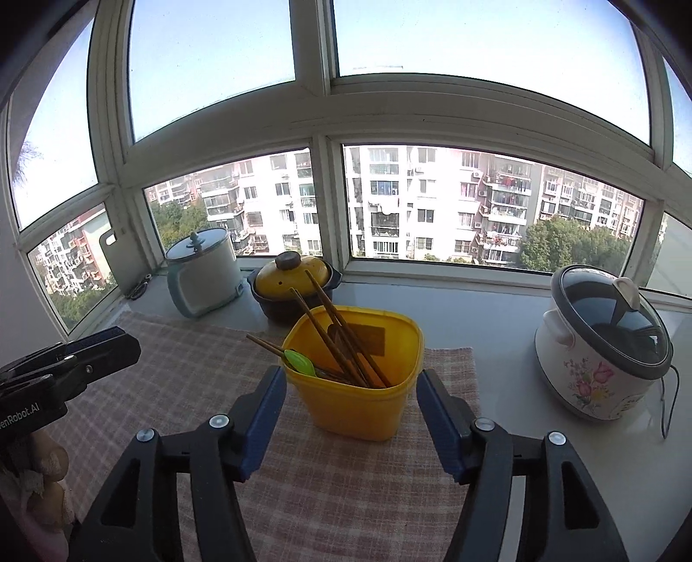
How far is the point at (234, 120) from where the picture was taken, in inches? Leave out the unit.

17

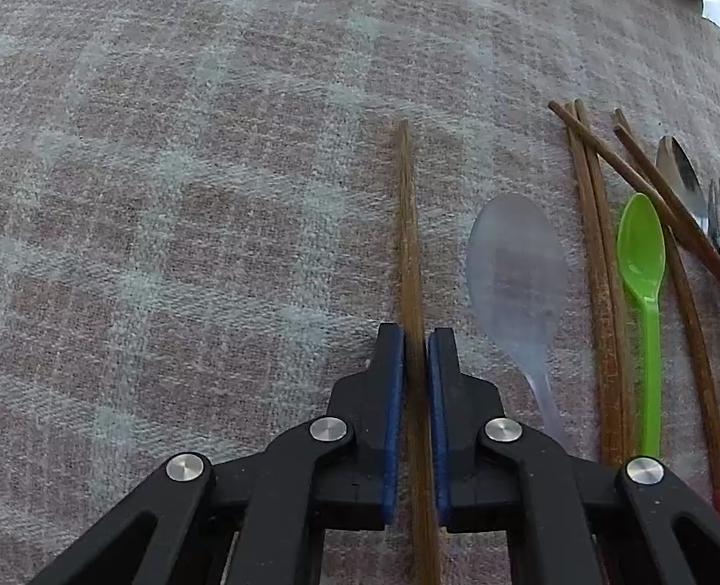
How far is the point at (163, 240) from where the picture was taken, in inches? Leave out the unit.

5

